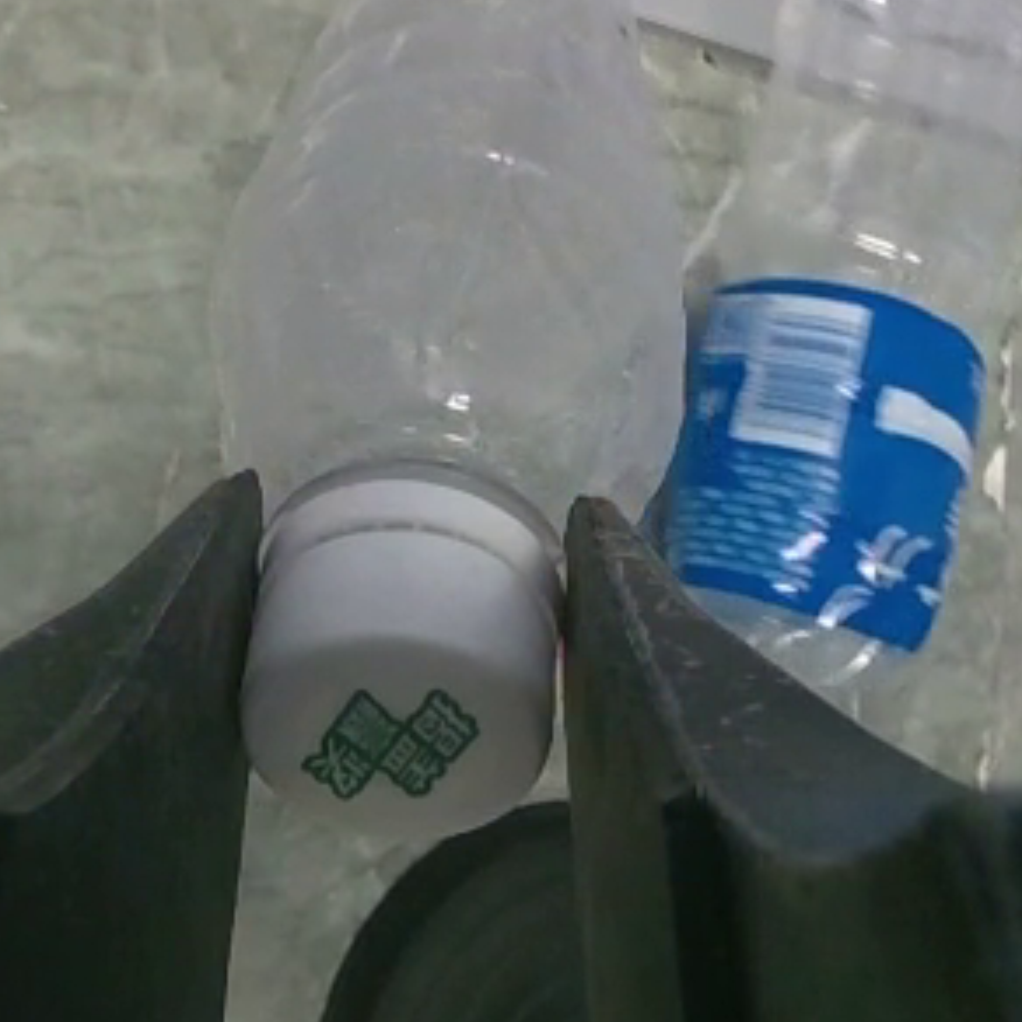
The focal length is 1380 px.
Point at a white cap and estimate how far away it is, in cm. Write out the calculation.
Pixel: (407, 593)
Edge pixels: (389, 834), (412, 470)
Size in pixels = √((412 - 389)² + (834 - 470)²) = 365 px
True size ≈ 3.5 cm
Distance = focal length · true size / size in pixels = 1380 · 3.5 / 365 = 13.2 cm
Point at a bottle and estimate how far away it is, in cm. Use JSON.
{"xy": [449, 316], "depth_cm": 16.0}
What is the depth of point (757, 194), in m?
0.35
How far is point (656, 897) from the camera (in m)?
0.07
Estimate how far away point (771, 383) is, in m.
0.28
